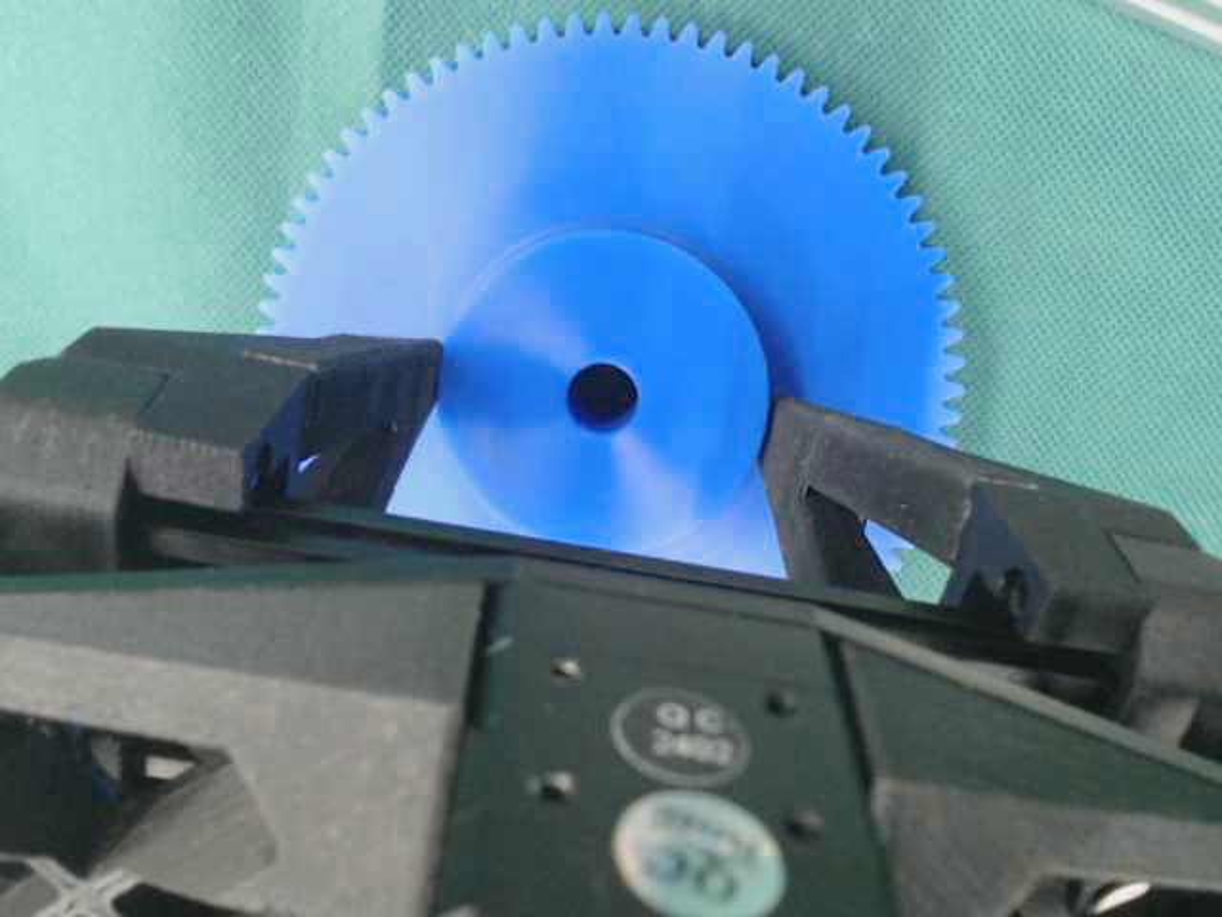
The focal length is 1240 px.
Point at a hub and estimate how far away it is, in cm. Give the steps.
Pixel: (602, 394)
Endpoints: (568, 397), (638, 397)
Apparent span = 638 - 568 = 70 px
Real span ≈ 1.1 cm
Depth = focal length * real span / apparent span = 1240 * 1.1 / 70 = 19.5 cm
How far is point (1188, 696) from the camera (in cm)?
11.9
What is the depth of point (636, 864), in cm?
7.5
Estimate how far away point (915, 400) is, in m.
0.190
